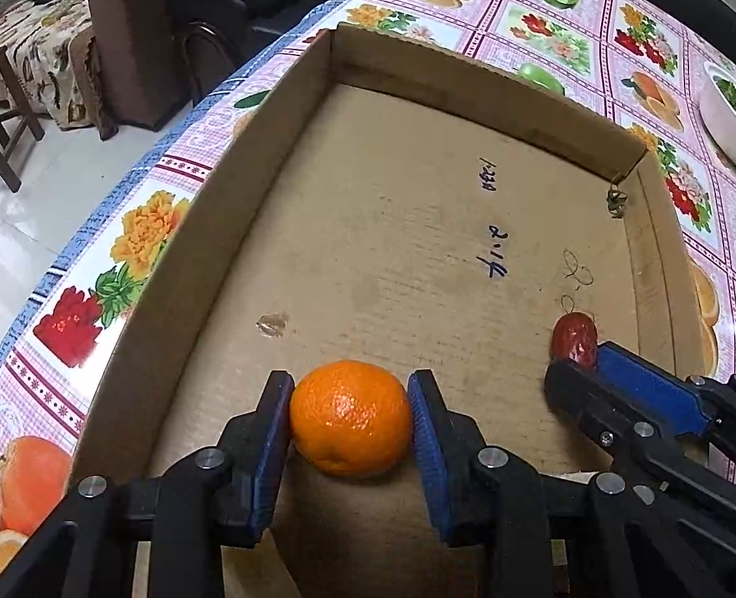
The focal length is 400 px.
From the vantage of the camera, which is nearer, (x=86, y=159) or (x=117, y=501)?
(x=117, y=501)

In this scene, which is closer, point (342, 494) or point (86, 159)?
point (342, 494)

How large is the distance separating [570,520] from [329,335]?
0.335 ft

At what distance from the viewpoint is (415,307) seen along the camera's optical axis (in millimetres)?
154

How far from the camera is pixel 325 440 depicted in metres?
0.100

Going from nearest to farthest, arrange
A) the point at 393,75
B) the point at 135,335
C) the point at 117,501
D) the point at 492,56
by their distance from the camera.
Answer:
the point at 117,501
the point at 135,335
the point at 393,75
the point at 492,56

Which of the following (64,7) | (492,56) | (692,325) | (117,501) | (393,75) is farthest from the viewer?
(64,7)

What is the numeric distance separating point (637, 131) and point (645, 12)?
0.260m

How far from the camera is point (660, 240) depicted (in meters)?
0.170

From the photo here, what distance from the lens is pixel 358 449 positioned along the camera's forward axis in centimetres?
10.0

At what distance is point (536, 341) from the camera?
6.12 inches

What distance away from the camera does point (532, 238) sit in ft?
0.589

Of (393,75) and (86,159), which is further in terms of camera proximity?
(86,159)

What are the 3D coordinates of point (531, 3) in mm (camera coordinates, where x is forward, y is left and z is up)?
(314, -178, 308)

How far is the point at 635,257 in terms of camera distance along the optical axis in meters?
0.187

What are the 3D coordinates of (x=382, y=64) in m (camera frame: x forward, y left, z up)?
(0.197, -0.009, 0.130)

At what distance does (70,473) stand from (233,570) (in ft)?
0.166

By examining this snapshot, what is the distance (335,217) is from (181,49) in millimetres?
1329

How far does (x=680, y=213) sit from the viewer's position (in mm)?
220

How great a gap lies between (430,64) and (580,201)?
0.369ft

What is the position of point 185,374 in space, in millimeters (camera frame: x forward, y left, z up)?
(131, 65, -27)

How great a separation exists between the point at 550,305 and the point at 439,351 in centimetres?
5.9

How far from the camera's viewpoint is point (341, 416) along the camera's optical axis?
10.0 cm
